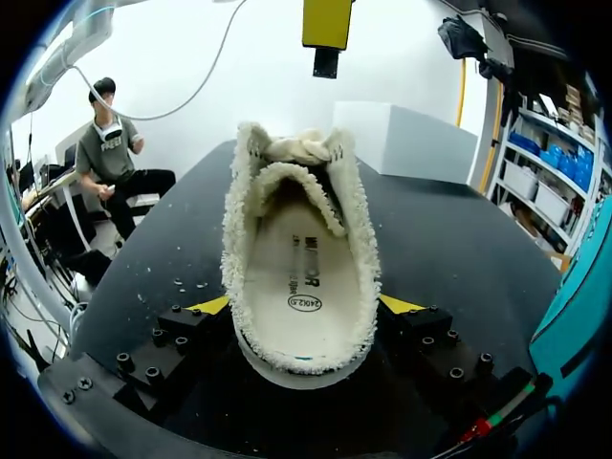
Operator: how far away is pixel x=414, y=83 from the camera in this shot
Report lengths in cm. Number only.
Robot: 116.1
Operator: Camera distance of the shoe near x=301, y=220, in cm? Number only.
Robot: 16.1
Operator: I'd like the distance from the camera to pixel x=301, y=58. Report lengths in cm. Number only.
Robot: 107.0
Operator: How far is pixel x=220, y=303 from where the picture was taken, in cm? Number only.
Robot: 9.6
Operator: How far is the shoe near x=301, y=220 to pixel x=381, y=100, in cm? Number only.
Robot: 157.4
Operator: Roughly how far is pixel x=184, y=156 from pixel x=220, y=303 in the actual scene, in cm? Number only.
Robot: 164.5
